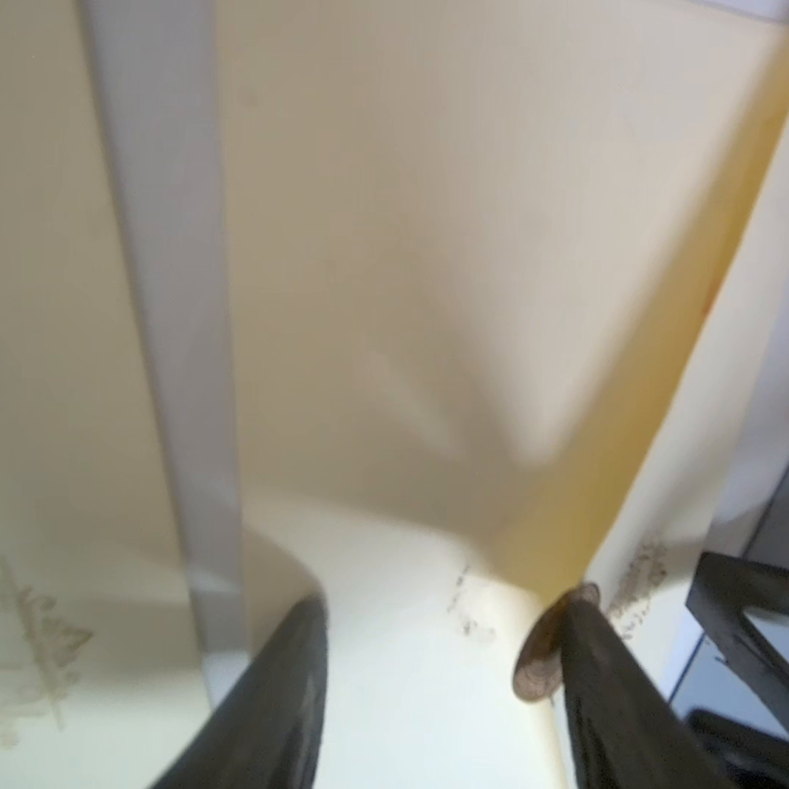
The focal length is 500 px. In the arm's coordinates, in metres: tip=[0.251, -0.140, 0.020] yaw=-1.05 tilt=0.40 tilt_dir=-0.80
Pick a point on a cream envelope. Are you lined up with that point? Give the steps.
Cream envelope: pixel (523, 149)
Spot straight below the gripper: (427, 584)
Gap right in the image ≈ 0.016 m
Gap up in the image ≈ 0.080 m
Image right, in the arm's axes = (cos(yaw), sin(yaw)) = (cos(-1.05), sin(-1.05)) = (0.498, -0.867)
Image up, in the arm's axes = (-sin(yaw), cos(yaw)) = (0.867, 0.498)
Move = gap right · image right + gap up · image up = 0.016 · (0.498, -0.867) + 0.080 · (0.867, 0.498) = (0.077, 0.026) m
Goal = tip + move = (0.251, -0.140) + (0.077, 0.026) = (0.328, -0.114) m
Length of the move = √(0.077² + 0.026²) = 0.081 m
Lined up (within 0.02 m)? 0.081 ≥ 0.02, so no
